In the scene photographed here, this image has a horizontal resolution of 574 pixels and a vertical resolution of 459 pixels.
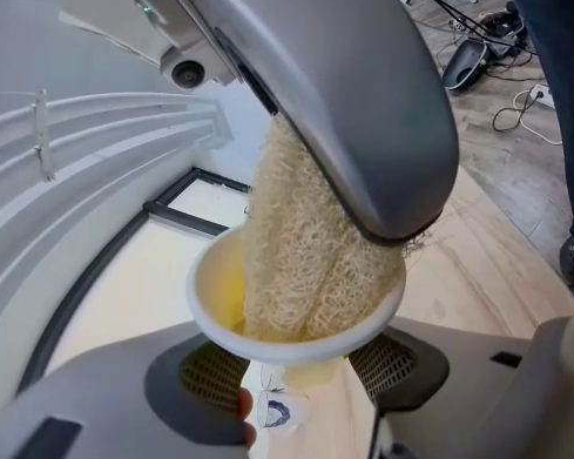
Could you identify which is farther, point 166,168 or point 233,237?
point 166,168

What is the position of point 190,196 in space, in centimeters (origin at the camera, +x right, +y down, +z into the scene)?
(-94.9, -31.9, 162.4)

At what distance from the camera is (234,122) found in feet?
8.124

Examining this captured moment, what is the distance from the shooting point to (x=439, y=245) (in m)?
0.167

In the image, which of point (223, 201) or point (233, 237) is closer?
point (233, 237)

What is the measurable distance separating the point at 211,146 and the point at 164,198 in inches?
44.31

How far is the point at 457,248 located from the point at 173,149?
2.158 m

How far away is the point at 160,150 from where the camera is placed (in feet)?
4.774

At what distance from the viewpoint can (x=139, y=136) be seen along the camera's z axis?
112.9 centimetres

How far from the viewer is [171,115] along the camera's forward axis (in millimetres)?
1417

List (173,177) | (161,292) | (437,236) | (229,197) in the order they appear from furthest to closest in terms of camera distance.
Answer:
(229,197)
(173,177)
(161,292)
(437,236)

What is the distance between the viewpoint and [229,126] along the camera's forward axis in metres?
2.505

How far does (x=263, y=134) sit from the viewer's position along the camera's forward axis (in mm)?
2577

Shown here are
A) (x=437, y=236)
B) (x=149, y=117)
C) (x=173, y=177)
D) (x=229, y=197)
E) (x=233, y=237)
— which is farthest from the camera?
(x=229, y=197)

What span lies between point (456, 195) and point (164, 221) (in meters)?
1.609

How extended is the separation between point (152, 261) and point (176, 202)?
662 mm

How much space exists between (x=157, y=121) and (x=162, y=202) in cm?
74.2

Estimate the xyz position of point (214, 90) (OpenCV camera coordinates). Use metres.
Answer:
(-1.127, -2.088, 2.181)

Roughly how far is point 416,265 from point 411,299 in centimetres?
4.3

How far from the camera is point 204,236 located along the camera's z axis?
4.441 ft

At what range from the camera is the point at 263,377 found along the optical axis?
12.47 inches

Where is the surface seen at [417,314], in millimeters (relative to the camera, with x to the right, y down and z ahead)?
(151, 101, 167)

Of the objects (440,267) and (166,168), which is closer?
(440,267)
